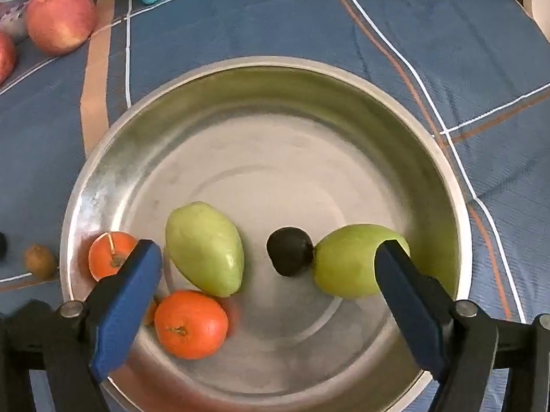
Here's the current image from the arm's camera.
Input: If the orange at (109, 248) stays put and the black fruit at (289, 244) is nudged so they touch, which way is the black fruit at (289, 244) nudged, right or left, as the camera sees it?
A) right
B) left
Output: B)
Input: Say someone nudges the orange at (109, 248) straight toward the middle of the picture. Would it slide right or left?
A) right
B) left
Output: A)
